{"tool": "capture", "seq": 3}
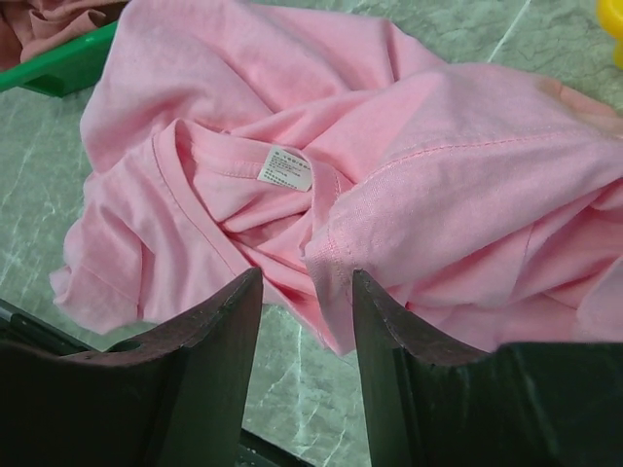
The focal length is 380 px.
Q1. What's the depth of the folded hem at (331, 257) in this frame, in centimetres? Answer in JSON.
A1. {"result_cm": 15.6}

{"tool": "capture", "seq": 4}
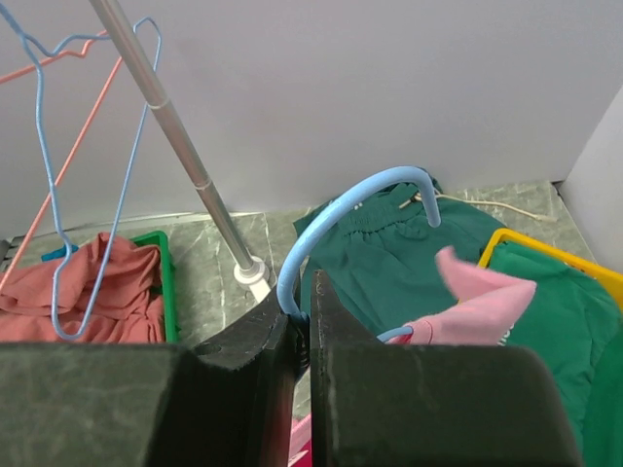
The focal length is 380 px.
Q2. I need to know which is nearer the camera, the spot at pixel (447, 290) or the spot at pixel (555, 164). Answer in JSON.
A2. {"result": "spot at pixel (447, 290)"}

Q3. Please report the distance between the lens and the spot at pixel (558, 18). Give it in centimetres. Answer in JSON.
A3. {"result_cm": 50.0}

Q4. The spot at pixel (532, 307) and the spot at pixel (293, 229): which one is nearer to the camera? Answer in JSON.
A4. {"result": "spot at pixel (532, 307)"}

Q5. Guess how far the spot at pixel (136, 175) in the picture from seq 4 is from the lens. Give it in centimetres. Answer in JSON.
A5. {"result_cm": 71.7}

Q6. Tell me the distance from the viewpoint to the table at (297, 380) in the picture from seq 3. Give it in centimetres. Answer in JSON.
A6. {"result_cm": 26.8}

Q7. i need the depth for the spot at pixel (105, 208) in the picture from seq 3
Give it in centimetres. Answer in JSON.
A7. {"result_cm": 27.4}

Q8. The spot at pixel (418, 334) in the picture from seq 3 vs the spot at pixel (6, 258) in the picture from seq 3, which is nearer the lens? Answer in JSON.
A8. {"result": "spot at pixel (418, 334) in the picture from seq 3"}

